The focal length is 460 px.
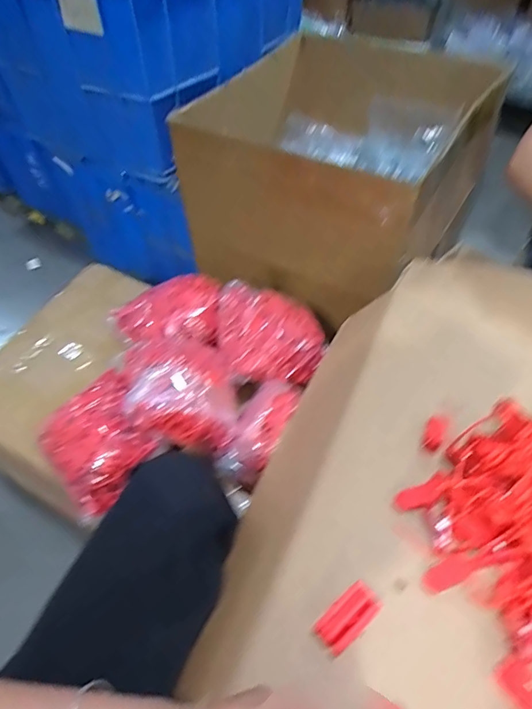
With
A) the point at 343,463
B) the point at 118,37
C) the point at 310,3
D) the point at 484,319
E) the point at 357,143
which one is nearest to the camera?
the point at 343,463

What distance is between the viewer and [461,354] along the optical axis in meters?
0.626

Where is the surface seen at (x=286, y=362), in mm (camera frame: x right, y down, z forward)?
(35, 13, 793)

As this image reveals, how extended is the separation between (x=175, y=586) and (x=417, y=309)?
0.483 m

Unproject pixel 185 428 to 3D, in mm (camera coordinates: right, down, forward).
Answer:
(-119, 109, 678)

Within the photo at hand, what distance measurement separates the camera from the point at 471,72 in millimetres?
1057

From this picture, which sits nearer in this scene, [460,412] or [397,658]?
[397,658]

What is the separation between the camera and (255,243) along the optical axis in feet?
3.988

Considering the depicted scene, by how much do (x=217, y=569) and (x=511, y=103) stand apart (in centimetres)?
197.5

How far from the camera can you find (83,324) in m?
0.955

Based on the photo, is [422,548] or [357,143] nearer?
[422,548]

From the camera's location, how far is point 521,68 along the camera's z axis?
1716 mm

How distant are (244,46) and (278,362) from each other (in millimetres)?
743

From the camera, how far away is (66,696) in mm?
337

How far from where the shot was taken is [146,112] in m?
0.953

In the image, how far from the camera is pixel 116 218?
4.358 feet

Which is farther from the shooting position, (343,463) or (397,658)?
(343,463)

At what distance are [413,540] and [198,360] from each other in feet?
1.365

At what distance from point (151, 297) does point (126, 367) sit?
16.7cm

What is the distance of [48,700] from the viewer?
1.096ft

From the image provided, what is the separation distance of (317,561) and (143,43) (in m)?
0.908

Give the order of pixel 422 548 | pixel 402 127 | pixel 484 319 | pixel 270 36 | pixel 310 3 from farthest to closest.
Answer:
pixel 310 3
pixel 402 127
pixel 270 36
pixel 484 319
pixel 422 548

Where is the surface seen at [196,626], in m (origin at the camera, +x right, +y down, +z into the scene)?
(-0.076, 0.300, 0.509)
